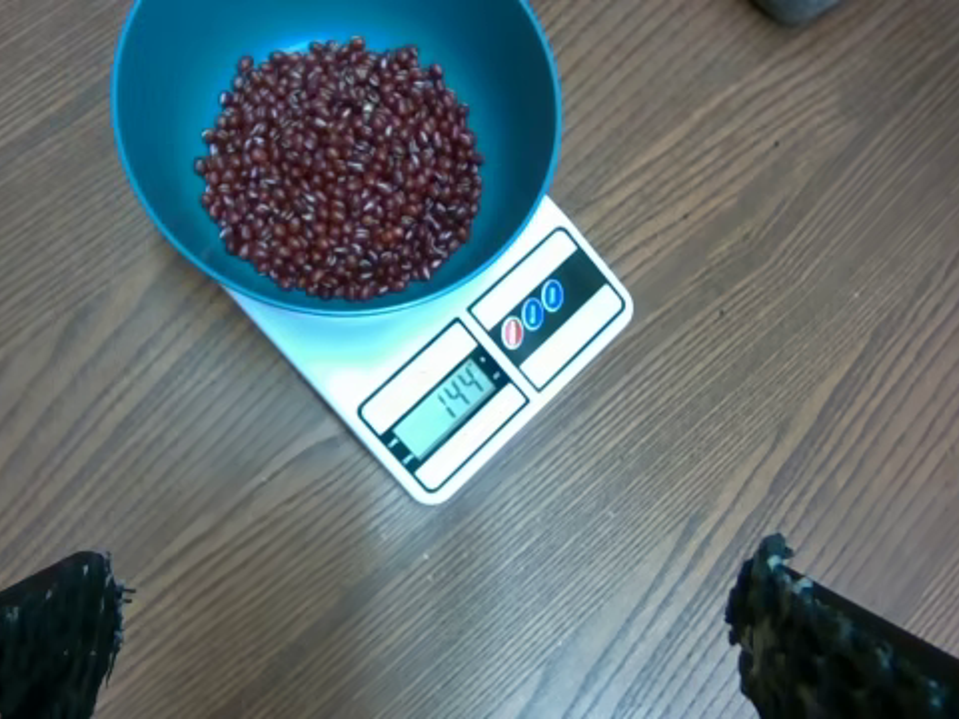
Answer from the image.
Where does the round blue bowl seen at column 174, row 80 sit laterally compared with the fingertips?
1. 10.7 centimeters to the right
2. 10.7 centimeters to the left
2
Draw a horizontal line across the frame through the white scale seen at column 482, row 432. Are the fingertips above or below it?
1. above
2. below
2
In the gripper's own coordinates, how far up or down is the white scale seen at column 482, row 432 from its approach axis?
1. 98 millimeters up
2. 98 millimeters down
2
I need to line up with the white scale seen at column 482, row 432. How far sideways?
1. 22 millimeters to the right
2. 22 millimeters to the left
1
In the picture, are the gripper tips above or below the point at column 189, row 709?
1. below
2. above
2
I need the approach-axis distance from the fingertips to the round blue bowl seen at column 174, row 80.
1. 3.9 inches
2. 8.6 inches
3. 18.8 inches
2
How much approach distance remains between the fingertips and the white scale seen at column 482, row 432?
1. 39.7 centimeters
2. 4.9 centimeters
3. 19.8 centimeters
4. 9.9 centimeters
3
